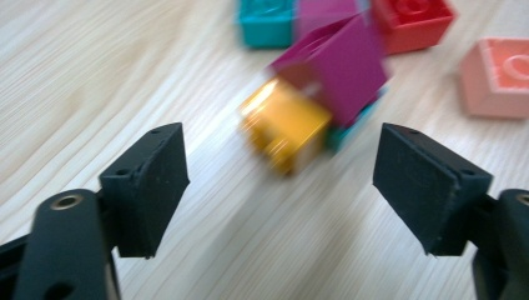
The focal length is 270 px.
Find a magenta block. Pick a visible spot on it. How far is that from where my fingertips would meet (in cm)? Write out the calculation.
Where the fingertips would meet: at (276, 138), depth: about 10.8 cm
Magenta block: at (330, 65), depth: about 10.3 cm
Forward = object depth - fingertip depth = 10.3 - 10.8 = -0.5 cm
Right of the fingertips: about 2.0 cm
Down from the fingertips: about -2.7 cm
Total distance = sqrt(forward^2 + right^2 + down^2) = sqrt((-0.5)^2 + 2.0^2 + (-2.7)^2) = 3.4 cm
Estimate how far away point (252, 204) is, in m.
0.128
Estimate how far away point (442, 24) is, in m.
0.141
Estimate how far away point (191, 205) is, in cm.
13.0
